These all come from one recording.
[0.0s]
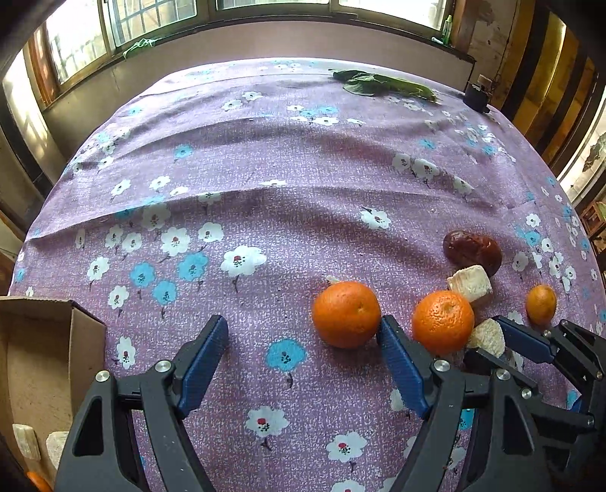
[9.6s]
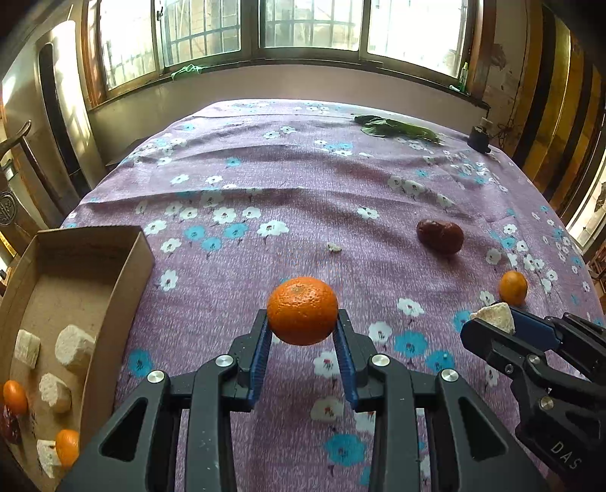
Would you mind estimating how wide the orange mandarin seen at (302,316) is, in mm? 34 mm
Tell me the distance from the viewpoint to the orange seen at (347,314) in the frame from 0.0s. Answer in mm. 104 mm
